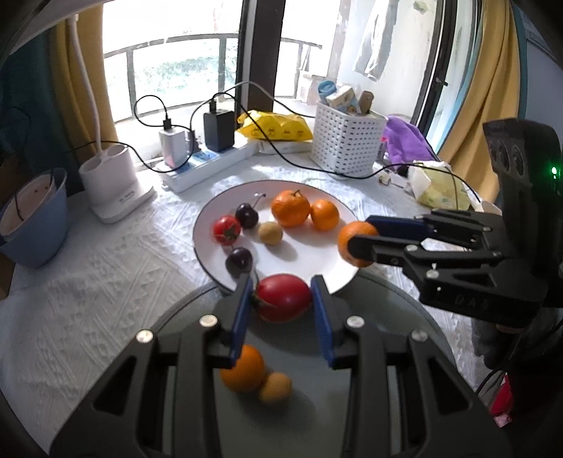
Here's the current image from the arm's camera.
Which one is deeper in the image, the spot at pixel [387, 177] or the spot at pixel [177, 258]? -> The spot at pixel [387, 177]
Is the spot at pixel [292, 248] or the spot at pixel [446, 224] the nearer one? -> The spot at pixel [446, 224]
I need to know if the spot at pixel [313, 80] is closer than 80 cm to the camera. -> No
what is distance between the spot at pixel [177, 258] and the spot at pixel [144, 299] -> ~6.0 cm
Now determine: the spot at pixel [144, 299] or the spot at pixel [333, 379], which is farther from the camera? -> The spot at pixel [144, 299]
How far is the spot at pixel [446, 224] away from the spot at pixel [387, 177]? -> ~26.5 cm
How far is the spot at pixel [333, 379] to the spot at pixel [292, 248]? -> ~13.6 cm
